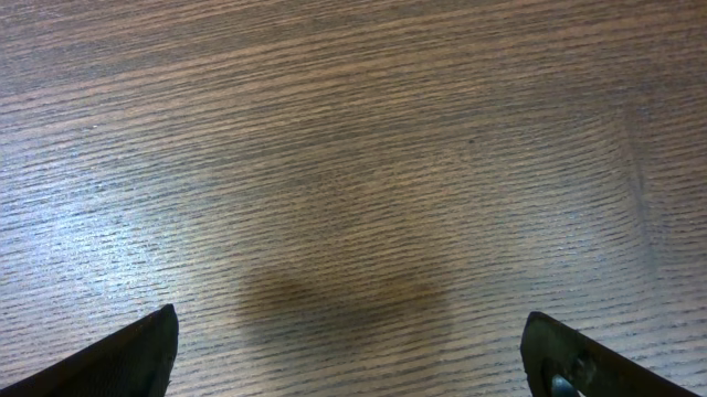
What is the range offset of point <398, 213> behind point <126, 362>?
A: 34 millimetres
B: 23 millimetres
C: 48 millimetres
C
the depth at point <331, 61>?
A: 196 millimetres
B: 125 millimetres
B
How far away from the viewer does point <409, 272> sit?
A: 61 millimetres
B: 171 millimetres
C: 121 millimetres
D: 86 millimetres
C
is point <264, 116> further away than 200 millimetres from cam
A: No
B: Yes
A
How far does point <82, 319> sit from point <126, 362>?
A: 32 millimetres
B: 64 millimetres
B
